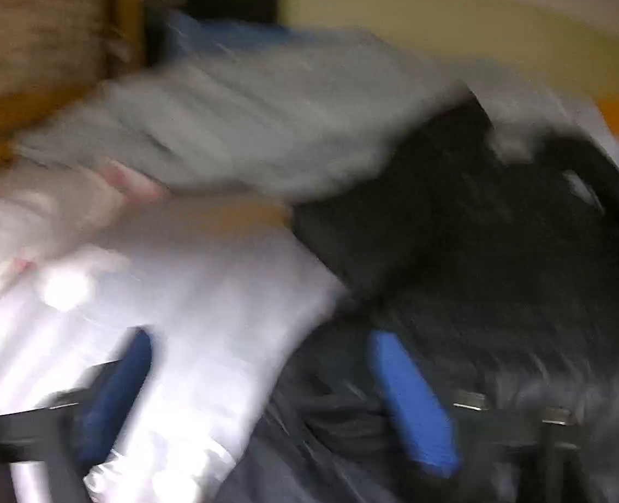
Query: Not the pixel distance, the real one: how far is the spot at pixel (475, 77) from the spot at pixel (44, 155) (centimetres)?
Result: 99.4 centimetres.
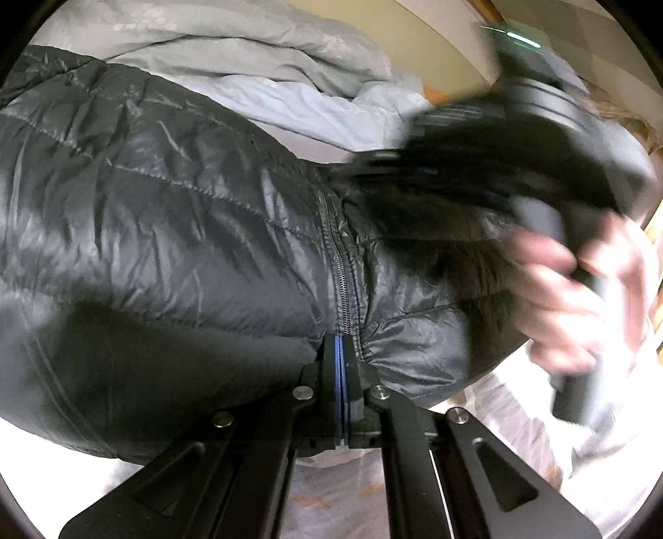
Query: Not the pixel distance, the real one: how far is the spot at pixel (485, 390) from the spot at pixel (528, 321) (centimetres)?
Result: 11.2 centimetres.
